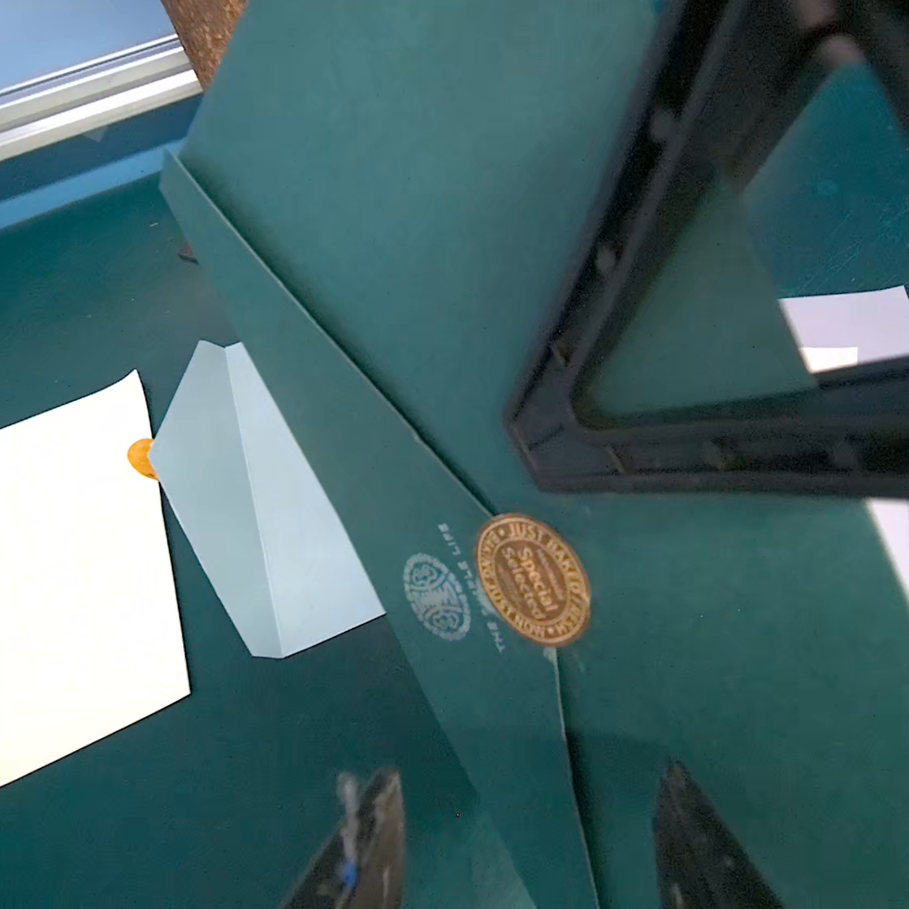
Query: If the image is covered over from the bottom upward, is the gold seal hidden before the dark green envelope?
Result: Yes.
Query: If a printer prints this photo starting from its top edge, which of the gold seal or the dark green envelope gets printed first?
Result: The dark green envelope.
